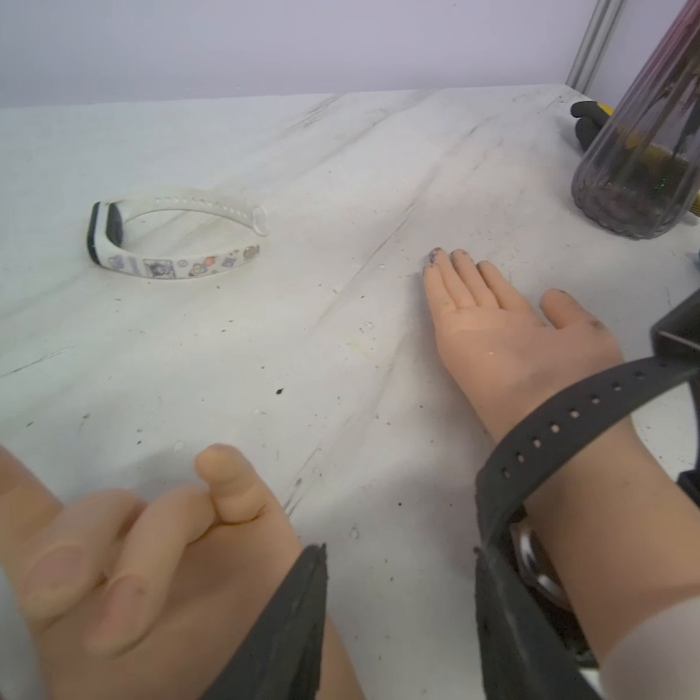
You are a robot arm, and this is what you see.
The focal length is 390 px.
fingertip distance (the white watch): 26.9 centimeters
